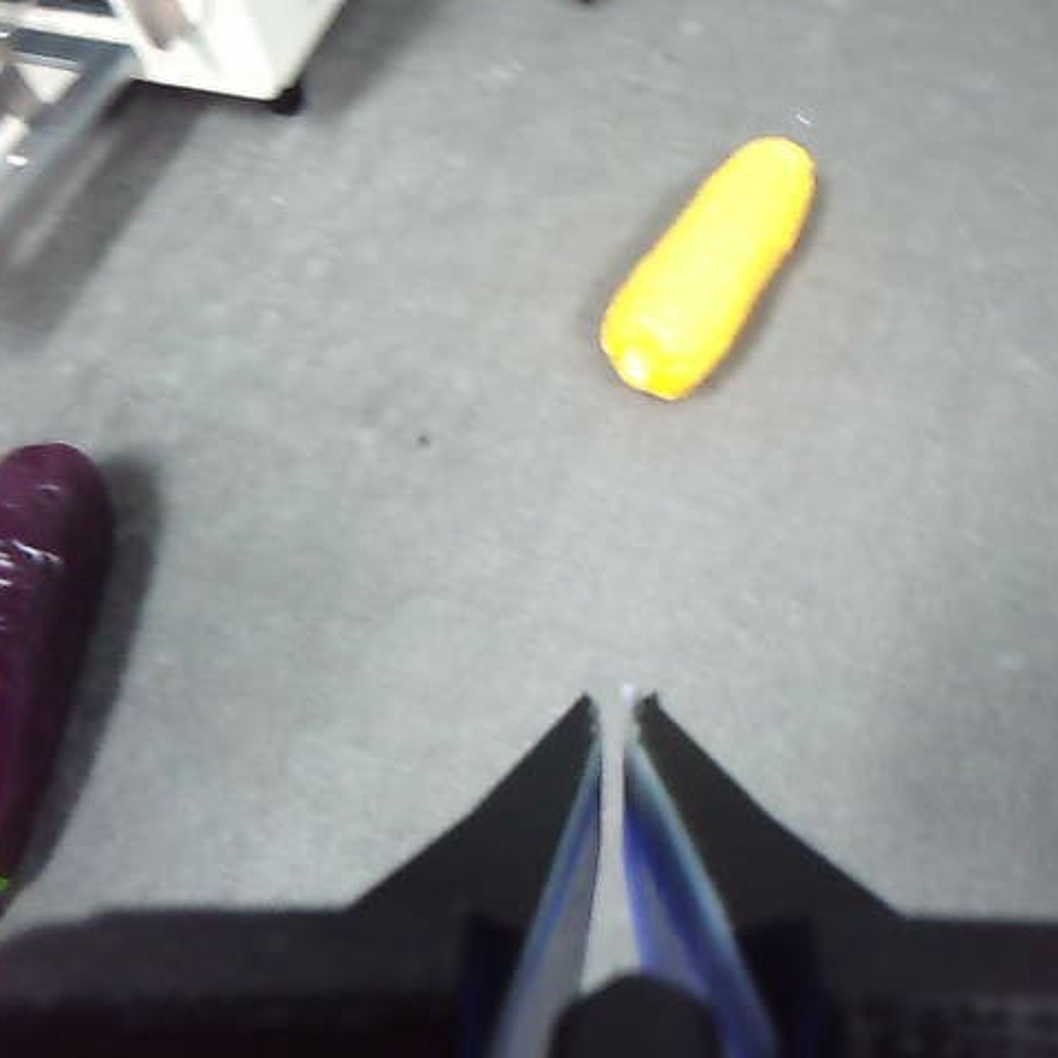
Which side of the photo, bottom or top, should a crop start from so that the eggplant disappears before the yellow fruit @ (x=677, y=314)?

Bottom.

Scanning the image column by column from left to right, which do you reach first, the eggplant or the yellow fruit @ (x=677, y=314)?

The eggplant.

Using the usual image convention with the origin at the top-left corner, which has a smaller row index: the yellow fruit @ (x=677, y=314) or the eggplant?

The yellow fruit.

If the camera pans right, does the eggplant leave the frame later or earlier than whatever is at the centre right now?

Earlier.

